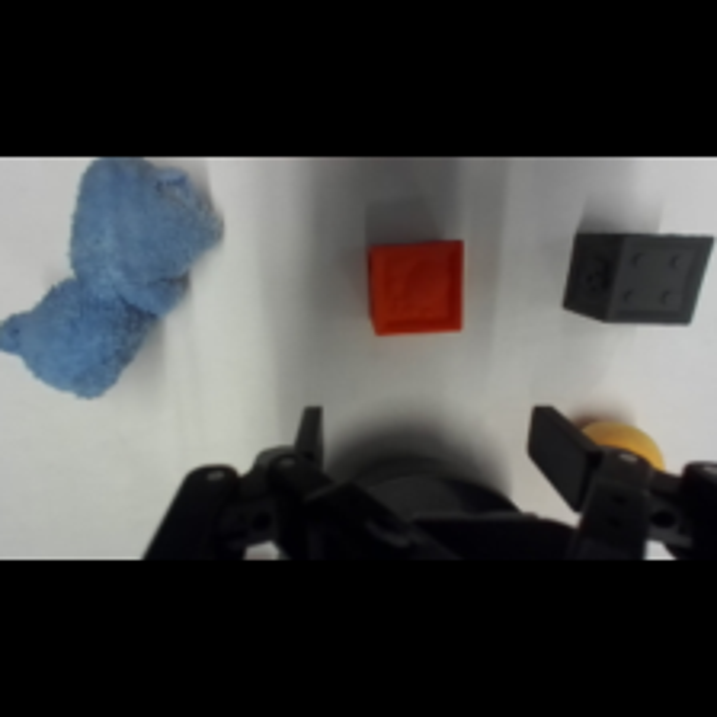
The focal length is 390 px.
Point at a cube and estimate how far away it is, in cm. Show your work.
Position in the image: (612, 276)
Edges: (638, 235), (638, 321)
Apparent span = 321 - 235 = 86 px
Actual span ~ 5.3 cm
Distance from the camera = focal length * actual span / apparent span = 390 * 5.3 / 86 = 24.0 cm
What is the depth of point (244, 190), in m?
0.269
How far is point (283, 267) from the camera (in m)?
0.282
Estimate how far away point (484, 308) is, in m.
0.292
